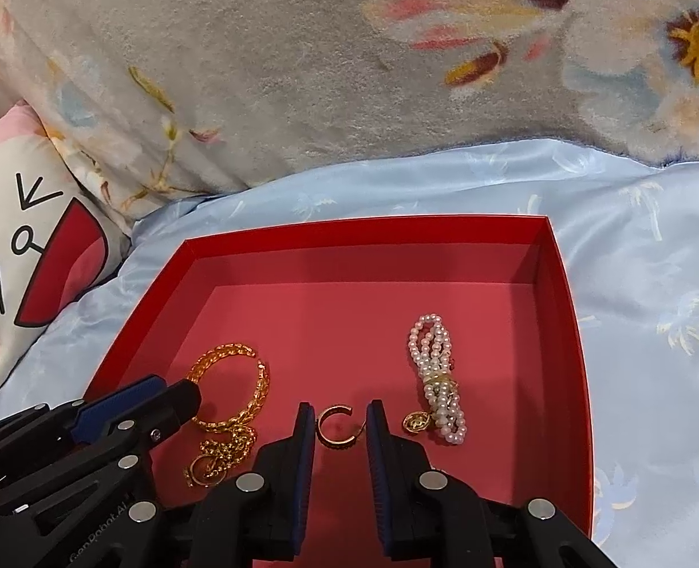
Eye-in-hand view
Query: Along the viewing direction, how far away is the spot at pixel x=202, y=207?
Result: 0.369 meters
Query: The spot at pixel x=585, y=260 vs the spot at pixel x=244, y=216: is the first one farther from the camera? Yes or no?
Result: no
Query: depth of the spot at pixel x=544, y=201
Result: 0.211 meters
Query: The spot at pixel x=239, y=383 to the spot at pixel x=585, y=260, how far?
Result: 0.220 meters
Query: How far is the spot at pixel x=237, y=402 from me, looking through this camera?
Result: 0.186 meters
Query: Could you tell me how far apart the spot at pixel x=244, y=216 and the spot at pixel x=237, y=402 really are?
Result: 0.192 meters
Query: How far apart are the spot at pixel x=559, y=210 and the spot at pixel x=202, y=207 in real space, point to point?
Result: 0.345 meters
